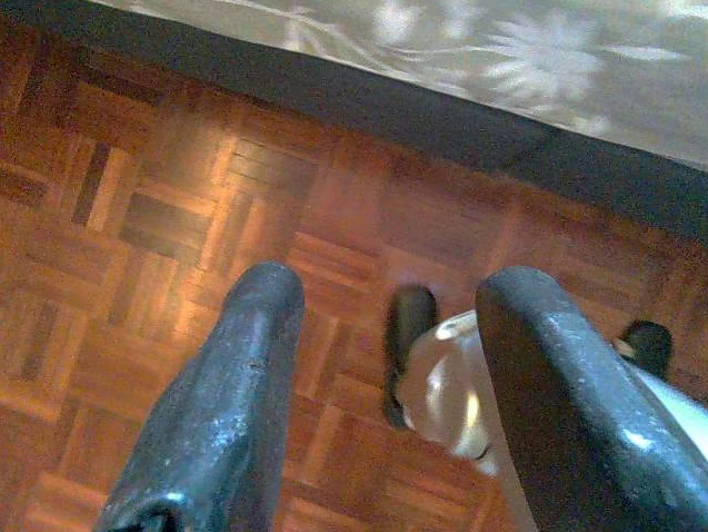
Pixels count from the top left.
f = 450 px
| the parquet floor at [166, 199]-pixel [253, 412] closer to camera | pixel [253, 412] |
| pixel [469, 86] compared to pixel [352, 143], nearer | pixel [469, 86] |
| farther from camera (pixel [53, 115] vs pixel [696, 52]) | pixel [53, 115] |
| the parquet floor at [166, 199] to pixel [53, 115] straight line (cm) | 23 |
| estimated depth of pixel [36, 87] (cm) | 70 |
| dist pixel [469, 86] to pixel [253, 412] (cm) | 38 |
